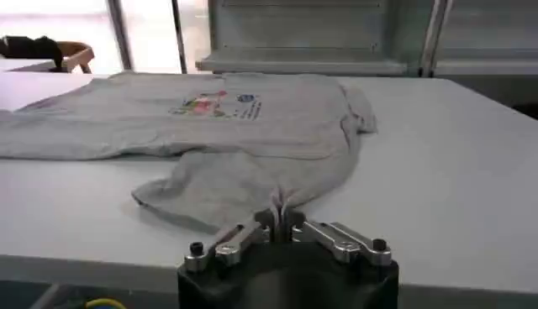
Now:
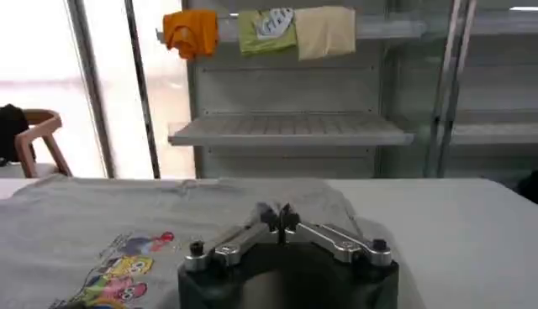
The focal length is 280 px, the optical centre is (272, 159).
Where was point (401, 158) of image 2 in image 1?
hidden
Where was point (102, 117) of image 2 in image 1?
[127, 51]
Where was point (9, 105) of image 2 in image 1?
[44, 37]
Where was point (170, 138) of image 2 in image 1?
[197, 63]
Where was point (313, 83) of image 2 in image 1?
[323, 20]
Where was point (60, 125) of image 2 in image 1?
[92, 56]
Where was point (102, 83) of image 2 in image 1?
[126, 18]
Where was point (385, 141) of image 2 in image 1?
[381, 70]
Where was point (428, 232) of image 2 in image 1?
[388, 95]
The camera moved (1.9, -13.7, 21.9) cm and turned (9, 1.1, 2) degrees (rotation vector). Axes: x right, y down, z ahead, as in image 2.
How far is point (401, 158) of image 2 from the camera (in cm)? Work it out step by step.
Match in image 1: hidden, so can't triangulate
Depth by eye ≈ 117.5 cm
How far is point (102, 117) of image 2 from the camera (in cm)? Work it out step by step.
Match in image 1: (127, 51)
Lens distortion: small
With the camera's turn undone = (127, 51) rotated by (-9, -1.1, -2) degrees = (124, 103)
Parallax in x = 124 − 102 = 22 px
Pixels from centre = 124 − 272 = -148 px
Depth = (focal length × move right − pixels from centre × move ahead) / parallax = (280 × 1.9 − (-148) × 21.9) / 22 = (532 − (-3241.2)) / 22 = 3773.2 / 22 = 171.5 cm
